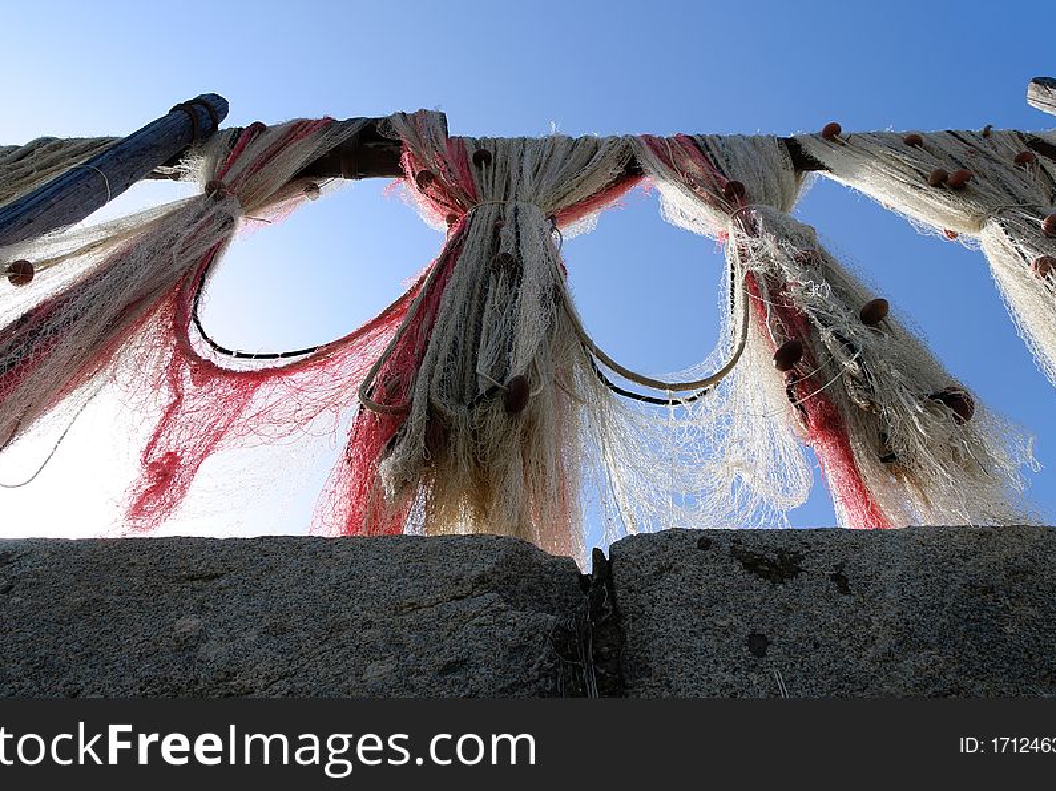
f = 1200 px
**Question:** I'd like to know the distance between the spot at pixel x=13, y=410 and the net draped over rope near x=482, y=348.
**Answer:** ~1.37 meters

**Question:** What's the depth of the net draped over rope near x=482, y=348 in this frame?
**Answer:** I'd estimate 3.65 meters.

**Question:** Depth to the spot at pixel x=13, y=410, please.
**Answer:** Somewhere near 3.47 meters.

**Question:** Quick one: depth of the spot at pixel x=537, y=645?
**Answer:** Close to 2.48 meters.

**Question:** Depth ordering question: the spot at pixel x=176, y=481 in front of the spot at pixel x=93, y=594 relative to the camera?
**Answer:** No

